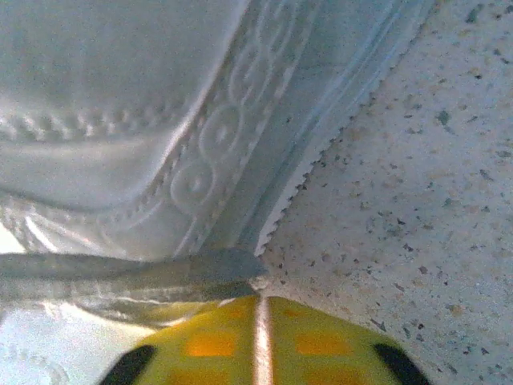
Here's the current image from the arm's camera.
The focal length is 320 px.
Prompt: Up or down, and how much, to bring the fingers in line with the shoe at <164, 124> in the wrist camera picture (cm)? No need to be exact. Just the number. Count down as positive.
Response: -5

Prompt: The shoe at <164, 124> — how far ahead of the fingertips along the approach axis (cm)? No need to be exact. Just the number.
Response: 4

Prompt: In this wrist-cam shot, is the shoe at <164, 124> on the left or the right side of the fingers?
Response: left

